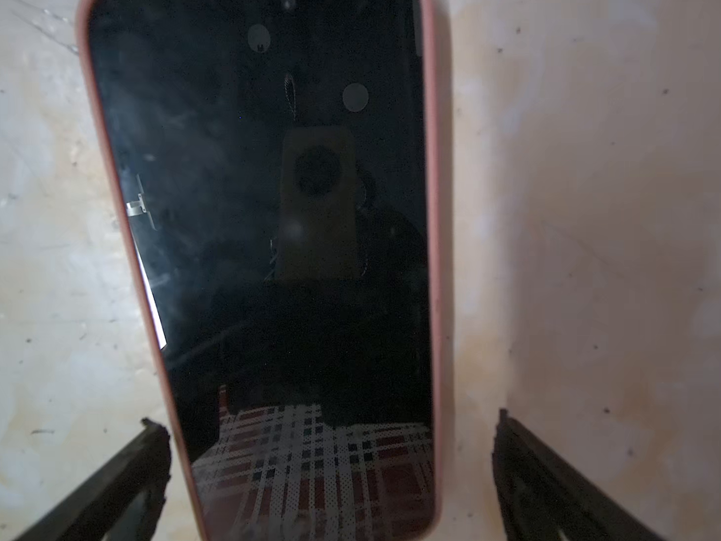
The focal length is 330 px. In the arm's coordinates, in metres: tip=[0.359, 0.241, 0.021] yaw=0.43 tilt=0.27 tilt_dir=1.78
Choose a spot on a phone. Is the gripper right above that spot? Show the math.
Phone: pixel (262, 81)
Going straight down, the gripper lands at: (325, 440)
Error right in the picture ≈ -0.015 m
Error up in the picture ≈ 0.092 m
Picture right, in the arm's axes = (cos(yaw), sin(yaw)) = (cos(0.43), sin(0.43)) = (0.909, 0.417)
Picture up, in the arm's axes = (-sin(yaw), cos(yaw)) = (-0.417, 0.909)
Move = error right × picture right + error up × picture up = -0.015 × (0.909, 0.417) + 0.092 × (-0.417, 0.909) = (-0.052, 0.077) m
New position = tip + move = (0.359, 0.241) + (-0.052, 0.077) = (0.307, 0.318) m
Distance to move = √((-0.052)² + 0.077²) = 0.093 m
Lined up (within 0.02 m)? 0.093 ≥ 0.02, so no
